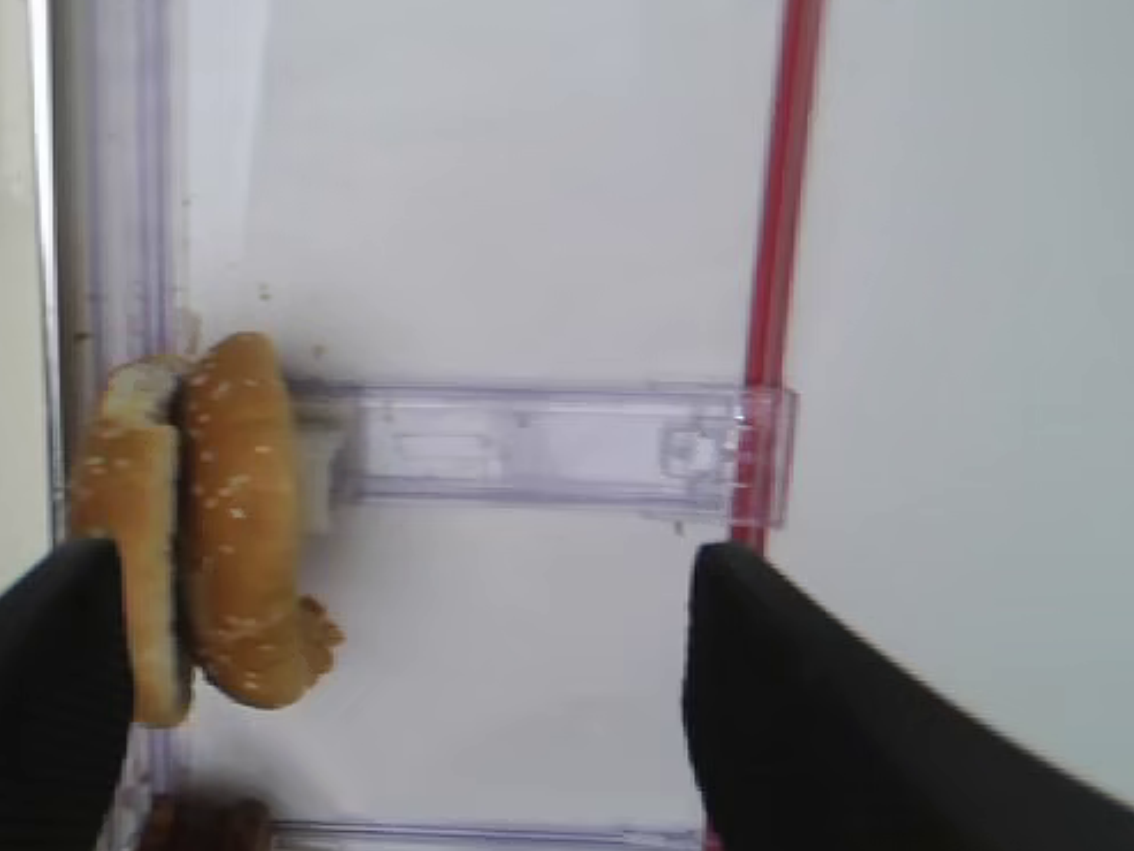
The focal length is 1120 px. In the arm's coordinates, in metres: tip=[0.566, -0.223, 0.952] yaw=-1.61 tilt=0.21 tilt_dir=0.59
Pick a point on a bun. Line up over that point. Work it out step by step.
Bun: pixel (267, 640)
Spot straight below the gripper: (487, 298)
Error right in the image ≈ -0.042 m
Error up in the image ≈ -0.059 m
Image right, in the arm's axes = (cos(yaw), sin(yaw)) = (cos(-1.61), sin(-1.61)) = (-0.039, -0.999)
Image up, in the arm's axes = (-sin(yaw), cos(yaw)) = (0.999, -0.039)
Move = error right × image right + error up × image up = -0.042 × (-0.039, -0.999) + (-0.059) × (0.999, -0.039) = (-0.057, 0.044) m
New position = tip + move = (0.566, -0.223) + (-0.057, 0.044) = (0.509, -0.179) m
Distance to move = √((-0.057)² + 0.044²) = 0.072 m
Lined up before the move (within 0.02 m)? 0.072 ≥ 0.02, so no
